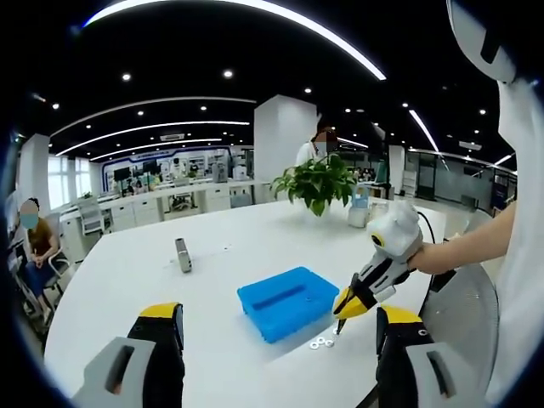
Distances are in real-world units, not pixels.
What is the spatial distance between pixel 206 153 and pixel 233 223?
5.058 metres

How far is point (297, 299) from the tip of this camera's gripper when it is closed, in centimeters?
27.4

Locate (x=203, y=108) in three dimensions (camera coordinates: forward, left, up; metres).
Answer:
(3.406, 1.899, 2.701)

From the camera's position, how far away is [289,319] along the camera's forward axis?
253 mm

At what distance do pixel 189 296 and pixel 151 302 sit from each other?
0.102 meters

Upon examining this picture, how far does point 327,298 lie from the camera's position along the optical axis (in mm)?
301

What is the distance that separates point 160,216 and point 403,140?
6.573 m

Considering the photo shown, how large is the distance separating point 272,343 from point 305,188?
633 millimetres

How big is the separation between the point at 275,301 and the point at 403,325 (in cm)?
32.2

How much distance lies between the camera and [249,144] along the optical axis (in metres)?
5.384

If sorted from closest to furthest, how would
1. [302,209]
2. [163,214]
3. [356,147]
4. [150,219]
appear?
[302,209] < [150,219] < [163,214] < [356,147]

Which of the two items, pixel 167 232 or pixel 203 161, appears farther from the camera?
pixel 203 161

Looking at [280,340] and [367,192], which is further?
[367,192]

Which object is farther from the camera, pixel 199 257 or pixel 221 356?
pixel 199 257

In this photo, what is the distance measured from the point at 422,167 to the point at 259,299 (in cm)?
641.4

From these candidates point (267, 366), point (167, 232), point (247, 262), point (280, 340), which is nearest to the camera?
point (267, 366)

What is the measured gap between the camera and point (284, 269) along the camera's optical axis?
48.5 centimetres

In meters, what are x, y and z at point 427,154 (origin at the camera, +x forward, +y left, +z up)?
(4.111, -4.685, 2.142)

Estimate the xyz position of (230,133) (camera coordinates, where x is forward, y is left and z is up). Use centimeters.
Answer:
(491.7, 159.1, 266.8)

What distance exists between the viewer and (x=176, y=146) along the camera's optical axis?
178.72 inches

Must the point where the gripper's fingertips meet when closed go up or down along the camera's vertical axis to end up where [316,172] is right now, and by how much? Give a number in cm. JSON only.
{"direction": "up", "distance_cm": 26.2}

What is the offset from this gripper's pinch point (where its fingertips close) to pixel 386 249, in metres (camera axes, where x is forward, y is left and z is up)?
(0.114, -0.149, 0.016)

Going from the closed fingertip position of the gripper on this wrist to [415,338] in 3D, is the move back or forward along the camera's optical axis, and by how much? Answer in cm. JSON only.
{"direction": "back", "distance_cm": 6.2}

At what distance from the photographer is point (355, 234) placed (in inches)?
28.37

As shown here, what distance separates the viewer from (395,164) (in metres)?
4.868

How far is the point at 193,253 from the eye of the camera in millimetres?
560

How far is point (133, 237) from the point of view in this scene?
2.172 ft
